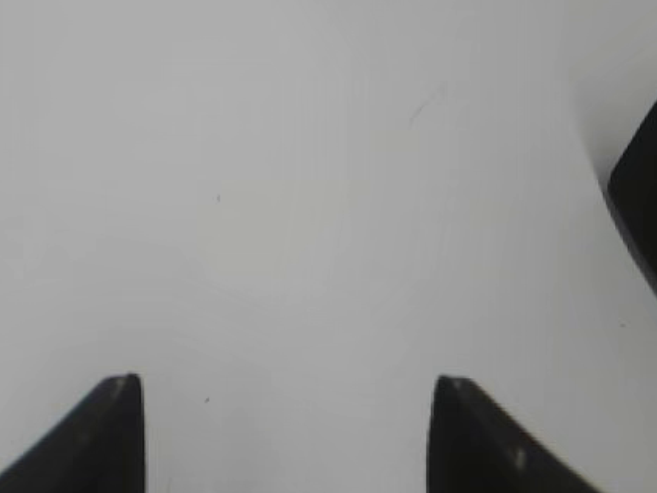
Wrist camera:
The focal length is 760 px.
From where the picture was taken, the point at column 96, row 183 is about 17.1 inches away.
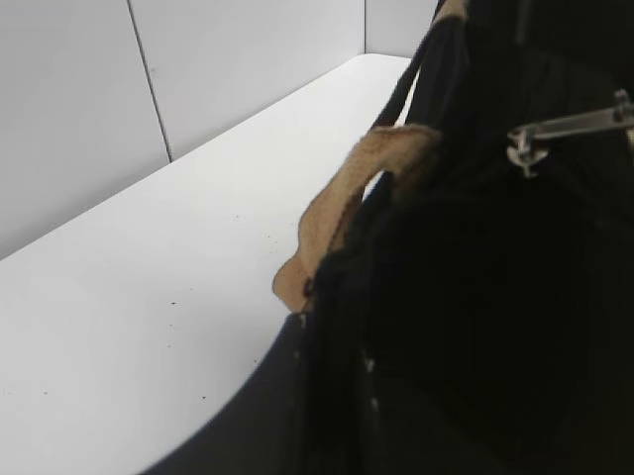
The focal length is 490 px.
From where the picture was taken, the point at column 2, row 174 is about 15.2 inches away.
